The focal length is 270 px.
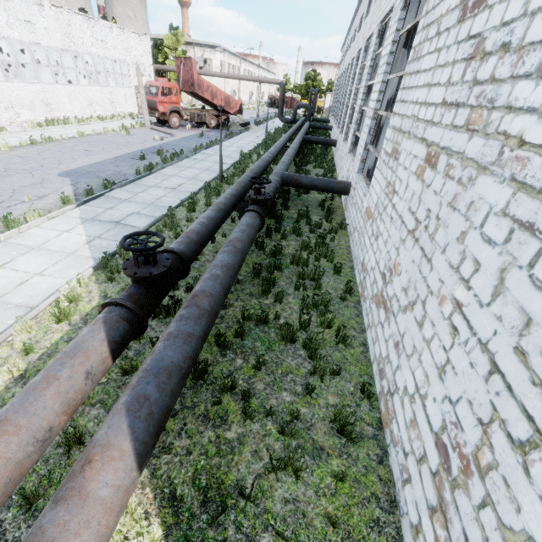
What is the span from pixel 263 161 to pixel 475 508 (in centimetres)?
1311

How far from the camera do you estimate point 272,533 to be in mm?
3029

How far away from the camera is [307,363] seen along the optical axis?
16.4 feet

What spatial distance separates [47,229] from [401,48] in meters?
12.5

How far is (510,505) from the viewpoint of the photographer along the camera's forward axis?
1.90 metres

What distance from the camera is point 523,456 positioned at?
1863mm

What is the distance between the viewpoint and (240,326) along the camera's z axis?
5.16 metres

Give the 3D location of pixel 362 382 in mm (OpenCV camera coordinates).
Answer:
(1624, 1968, 4789)

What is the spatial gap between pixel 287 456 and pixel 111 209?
9655 millimetres

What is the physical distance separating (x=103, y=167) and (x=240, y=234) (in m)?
11.7

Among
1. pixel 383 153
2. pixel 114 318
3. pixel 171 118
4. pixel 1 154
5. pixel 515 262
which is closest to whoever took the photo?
pixel 515 262

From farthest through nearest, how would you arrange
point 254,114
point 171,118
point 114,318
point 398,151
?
point 254,114 > point 171,118 > point 398,151 > point 114,318

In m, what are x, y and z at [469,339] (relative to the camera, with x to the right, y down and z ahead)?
(1.91, 0.65, 2.60)

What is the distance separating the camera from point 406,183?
4.98 metres

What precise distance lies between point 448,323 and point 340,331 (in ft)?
8.52

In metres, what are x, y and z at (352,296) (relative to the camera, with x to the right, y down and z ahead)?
(2.06, 0.65, 6.84)

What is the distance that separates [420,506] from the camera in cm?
290

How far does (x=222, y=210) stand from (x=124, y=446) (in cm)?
599

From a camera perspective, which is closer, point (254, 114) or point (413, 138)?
point (413, 138)

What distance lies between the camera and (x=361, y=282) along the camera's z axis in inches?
275

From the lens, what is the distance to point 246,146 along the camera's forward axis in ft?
75.2

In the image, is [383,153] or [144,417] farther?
[383,153]
